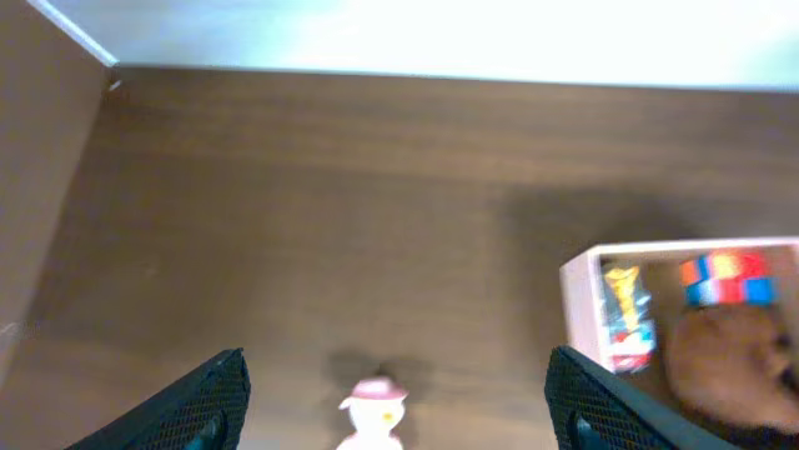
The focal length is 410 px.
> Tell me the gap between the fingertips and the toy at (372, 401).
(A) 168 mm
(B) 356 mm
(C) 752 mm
(B)
